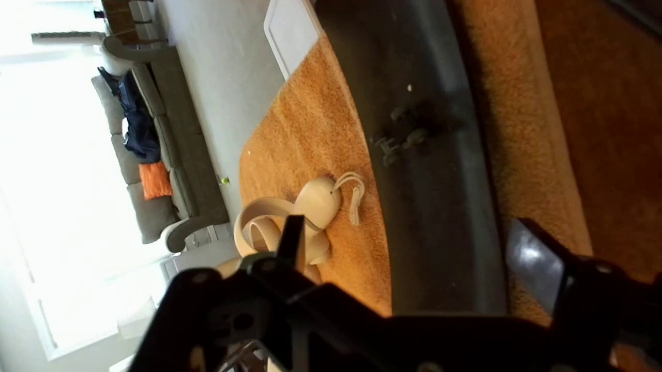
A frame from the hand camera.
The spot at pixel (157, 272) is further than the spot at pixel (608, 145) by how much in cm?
433 cm.
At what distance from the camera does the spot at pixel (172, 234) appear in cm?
434 cm.
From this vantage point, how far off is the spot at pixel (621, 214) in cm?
17 cm.
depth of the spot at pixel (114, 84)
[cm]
471 cm.
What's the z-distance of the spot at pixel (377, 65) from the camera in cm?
25 cm.
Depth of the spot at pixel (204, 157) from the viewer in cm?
456 cm.
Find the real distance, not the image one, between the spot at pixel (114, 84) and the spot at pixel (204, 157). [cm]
149 cm.
